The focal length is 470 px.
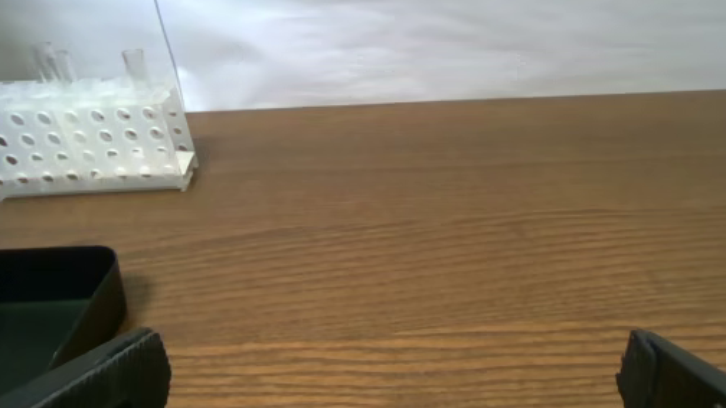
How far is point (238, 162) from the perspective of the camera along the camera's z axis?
50.7 centimetres

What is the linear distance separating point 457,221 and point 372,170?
11.5 cm

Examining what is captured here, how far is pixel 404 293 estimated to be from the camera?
1.098ft

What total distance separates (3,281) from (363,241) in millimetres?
253

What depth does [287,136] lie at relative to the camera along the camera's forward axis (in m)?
0.550

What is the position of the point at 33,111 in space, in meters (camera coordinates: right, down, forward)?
(-0.276, -0.078, 0.415)

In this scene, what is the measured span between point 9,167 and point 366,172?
32.4cm

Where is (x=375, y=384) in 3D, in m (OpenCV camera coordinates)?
(0.008, 0.106, 0.274)

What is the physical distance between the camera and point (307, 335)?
30.8cm

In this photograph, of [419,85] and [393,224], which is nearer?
[393,224]

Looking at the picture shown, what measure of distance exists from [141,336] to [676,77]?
0.710 m

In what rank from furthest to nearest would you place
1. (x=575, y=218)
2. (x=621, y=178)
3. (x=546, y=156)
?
(x=546, y=156), (x=621, y=178), (x=575, y=218)

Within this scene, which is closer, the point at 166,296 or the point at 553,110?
the point at 166,296

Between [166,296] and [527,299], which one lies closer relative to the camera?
[527,299]

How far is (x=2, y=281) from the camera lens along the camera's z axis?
1.104 ft

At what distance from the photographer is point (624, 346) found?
0.284 metres

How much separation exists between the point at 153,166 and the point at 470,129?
1.101 ft

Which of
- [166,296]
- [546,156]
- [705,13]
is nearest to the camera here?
[166,296]

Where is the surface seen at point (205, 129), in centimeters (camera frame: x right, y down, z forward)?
(-18.7, -8.9, 57.8)

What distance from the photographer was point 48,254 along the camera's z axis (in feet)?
1.068

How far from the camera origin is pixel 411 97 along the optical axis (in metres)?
0.615

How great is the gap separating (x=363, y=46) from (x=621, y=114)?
0.324 metres

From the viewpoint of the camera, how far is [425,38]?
22.47 inches
